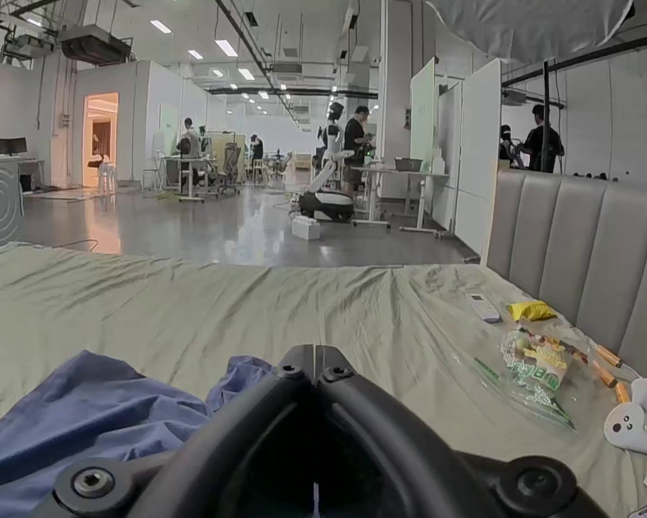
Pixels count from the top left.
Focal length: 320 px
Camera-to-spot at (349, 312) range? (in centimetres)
76.0 centimetres

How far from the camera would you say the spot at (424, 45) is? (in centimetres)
518.3 centimetres

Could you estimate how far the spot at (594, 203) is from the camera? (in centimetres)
56.3 centimetres

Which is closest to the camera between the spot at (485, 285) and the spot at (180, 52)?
the spot at (485, 285)

